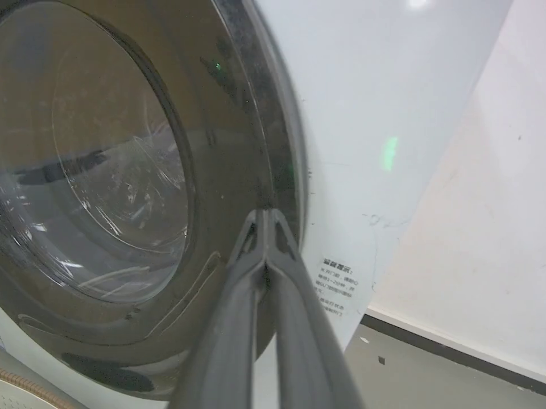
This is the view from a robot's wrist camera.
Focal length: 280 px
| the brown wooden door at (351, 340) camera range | not in view |
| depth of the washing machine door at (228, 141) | 17.5 centimetres |
